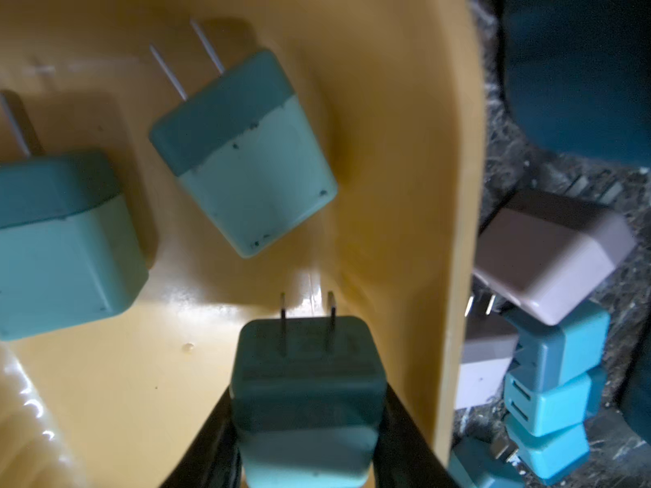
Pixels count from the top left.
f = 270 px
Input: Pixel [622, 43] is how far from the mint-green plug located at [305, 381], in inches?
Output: 4.5in
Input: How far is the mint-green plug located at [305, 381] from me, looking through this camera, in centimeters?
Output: 6.8cm
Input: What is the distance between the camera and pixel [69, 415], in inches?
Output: 4.4in
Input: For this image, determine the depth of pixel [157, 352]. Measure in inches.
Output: 4.5in
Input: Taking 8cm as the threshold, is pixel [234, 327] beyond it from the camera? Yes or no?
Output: yes
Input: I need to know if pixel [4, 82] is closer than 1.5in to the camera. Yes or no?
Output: no
